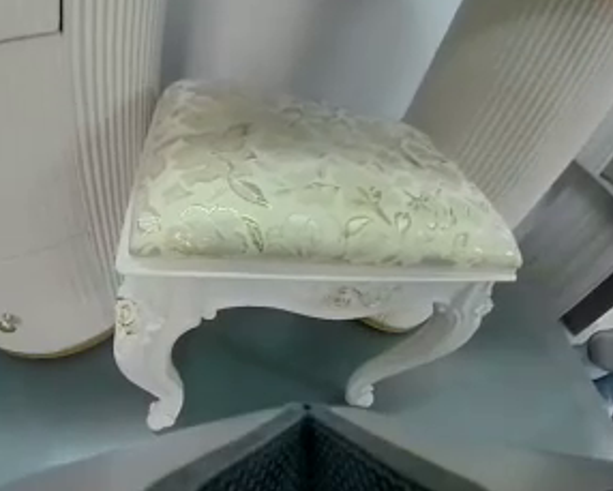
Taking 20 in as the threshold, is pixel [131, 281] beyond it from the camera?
nope

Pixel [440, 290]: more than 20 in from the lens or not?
nope

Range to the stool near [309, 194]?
Its depth is about 8.3 in.

